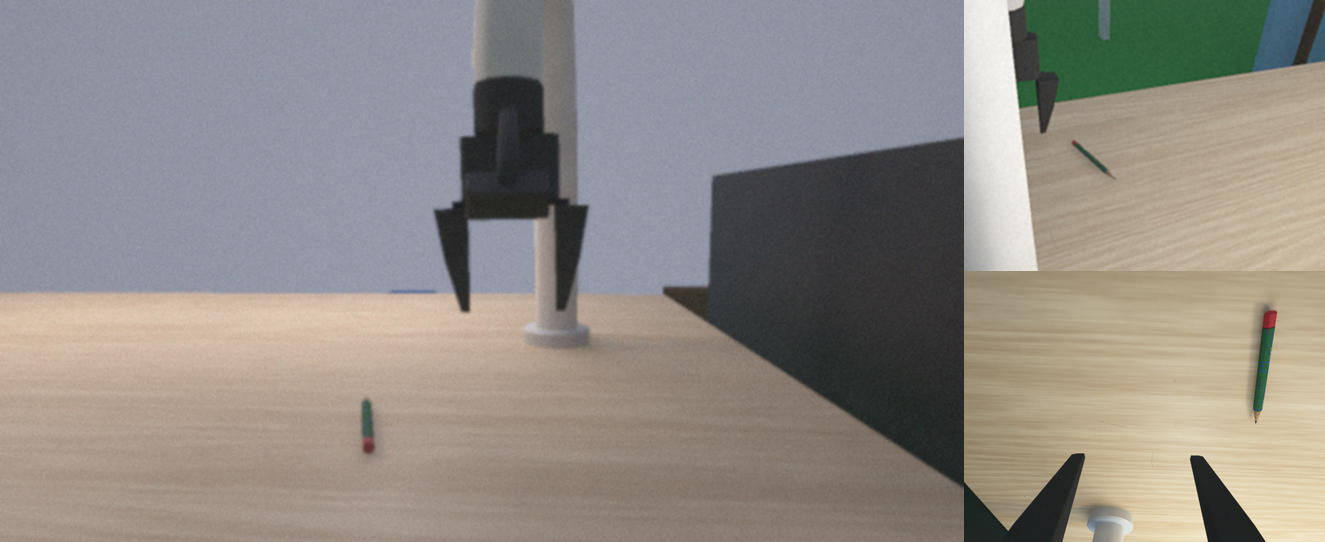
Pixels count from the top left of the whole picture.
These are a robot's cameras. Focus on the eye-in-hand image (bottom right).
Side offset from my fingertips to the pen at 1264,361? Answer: Right: 11.9 centimetres.
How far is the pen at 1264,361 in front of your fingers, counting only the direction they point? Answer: 8.3 centimetres.
